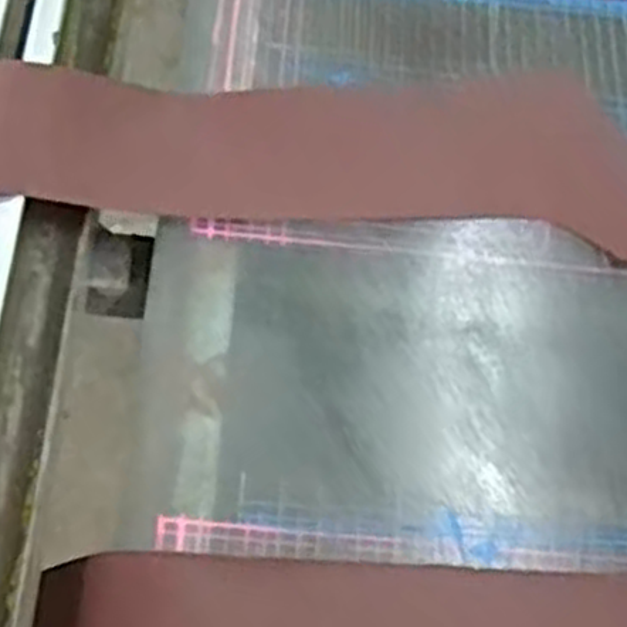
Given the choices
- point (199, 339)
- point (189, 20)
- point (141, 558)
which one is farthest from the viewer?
point (189, 20)

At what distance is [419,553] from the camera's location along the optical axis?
1.680 feet

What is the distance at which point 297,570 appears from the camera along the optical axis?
505 millimetres

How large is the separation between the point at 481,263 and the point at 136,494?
0.234 meters

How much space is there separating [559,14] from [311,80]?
0.177 meters

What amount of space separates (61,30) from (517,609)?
16.18 inches

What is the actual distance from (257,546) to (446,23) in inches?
14.41

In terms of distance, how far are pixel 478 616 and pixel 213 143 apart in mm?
306

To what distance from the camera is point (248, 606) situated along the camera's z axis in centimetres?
50.0

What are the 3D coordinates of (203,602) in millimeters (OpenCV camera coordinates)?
(-54, 141, 496)

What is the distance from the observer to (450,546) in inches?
20.24

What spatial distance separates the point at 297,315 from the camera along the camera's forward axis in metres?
0.571

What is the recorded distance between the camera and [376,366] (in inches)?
22.05

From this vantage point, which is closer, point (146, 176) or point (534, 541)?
point (534, 541)

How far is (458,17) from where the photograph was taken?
2.231ft

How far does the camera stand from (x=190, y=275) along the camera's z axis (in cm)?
57.1

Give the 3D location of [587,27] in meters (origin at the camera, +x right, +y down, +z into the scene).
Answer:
(0.178, -0.185, 0.688)

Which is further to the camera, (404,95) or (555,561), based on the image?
(404,95)

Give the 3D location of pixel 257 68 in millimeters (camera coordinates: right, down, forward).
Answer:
(-35, -150, 641)

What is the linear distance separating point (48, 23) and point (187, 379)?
0.231 metres

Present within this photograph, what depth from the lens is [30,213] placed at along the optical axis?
0.552 m

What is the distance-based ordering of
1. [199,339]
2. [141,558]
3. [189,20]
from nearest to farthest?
1. [141,558]
2. [199,339]
3. [189,20]

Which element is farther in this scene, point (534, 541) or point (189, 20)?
point (189, 20)
